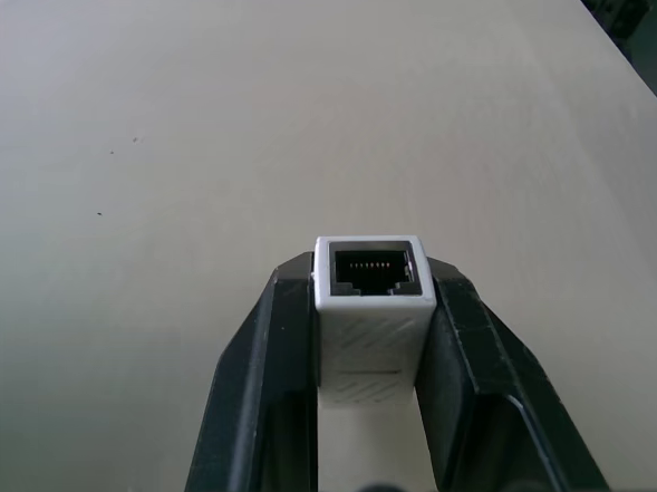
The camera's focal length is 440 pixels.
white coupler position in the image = x=368, y=316
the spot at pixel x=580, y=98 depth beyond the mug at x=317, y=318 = no mug visible
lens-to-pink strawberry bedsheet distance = not in the image
